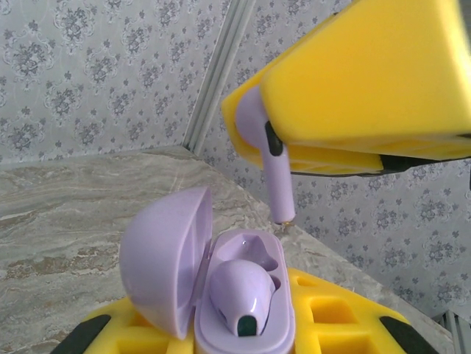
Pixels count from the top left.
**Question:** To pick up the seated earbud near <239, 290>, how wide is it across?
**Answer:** 1.3cm

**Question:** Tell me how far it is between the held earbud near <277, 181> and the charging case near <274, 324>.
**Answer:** 2.9cm

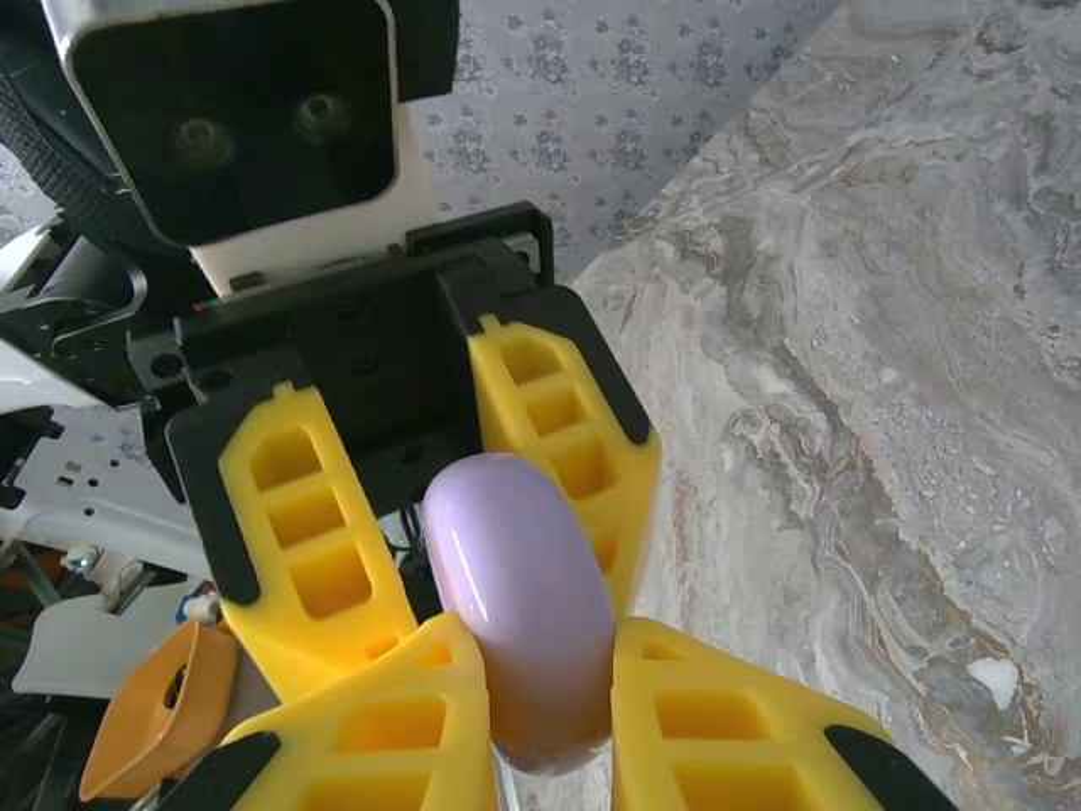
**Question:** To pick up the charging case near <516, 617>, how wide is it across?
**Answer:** 1.8cm

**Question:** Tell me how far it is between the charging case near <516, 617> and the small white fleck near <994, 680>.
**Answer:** 31.7cm

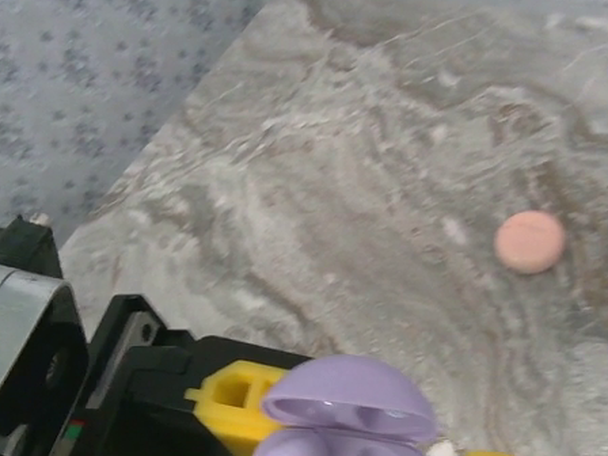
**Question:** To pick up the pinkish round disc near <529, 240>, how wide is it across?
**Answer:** 5.0cm

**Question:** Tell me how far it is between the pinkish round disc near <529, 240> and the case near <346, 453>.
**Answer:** 29.0cm

